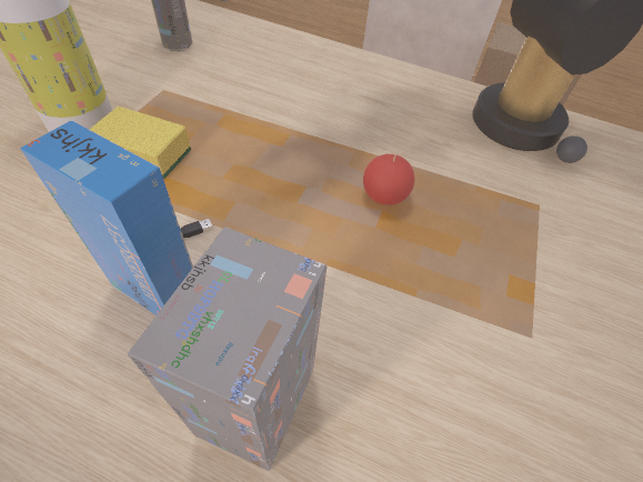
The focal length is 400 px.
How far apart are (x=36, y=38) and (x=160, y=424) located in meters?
0.431

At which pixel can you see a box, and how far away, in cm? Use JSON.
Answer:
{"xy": [237, 344], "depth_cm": 20.3}

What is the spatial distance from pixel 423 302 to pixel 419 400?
0.107 metres

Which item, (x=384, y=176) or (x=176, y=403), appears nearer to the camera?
(x=176, y=403)

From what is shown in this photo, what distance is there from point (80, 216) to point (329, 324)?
241mm

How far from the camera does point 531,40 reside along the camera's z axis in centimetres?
54.2

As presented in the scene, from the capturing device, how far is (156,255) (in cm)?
31.6

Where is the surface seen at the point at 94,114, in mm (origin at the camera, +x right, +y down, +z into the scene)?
(-302, -168, 541)

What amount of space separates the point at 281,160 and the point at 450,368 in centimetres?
34.6

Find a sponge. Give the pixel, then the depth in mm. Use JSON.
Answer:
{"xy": [146, 137], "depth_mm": 509}

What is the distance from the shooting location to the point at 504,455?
340mm

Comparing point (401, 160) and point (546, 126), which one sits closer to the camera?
point (401, 160)

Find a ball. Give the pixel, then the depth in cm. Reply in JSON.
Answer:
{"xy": [572, 149], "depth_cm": 57.2}

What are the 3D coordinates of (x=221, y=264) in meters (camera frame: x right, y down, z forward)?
(-0.058, 0.014, 0.232)

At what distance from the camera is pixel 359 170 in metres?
0.557

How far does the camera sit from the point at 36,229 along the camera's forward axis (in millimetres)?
459

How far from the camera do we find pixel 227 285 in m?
0.224

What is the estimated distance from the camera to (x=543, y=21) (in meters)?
0.503

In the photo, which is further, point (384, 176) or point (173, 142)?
point (173, 142)

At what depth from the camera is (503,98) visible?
611 mm
